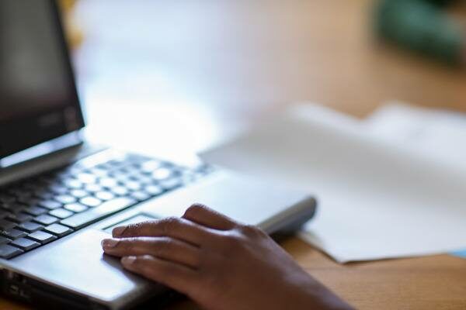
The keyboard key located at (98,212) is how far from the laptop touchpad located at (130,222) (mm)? 30 mm
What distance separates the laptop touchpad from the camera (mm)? I'd say 1093 mm.
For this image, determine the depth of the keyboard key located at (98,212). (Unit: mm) Close to 1096 mm.
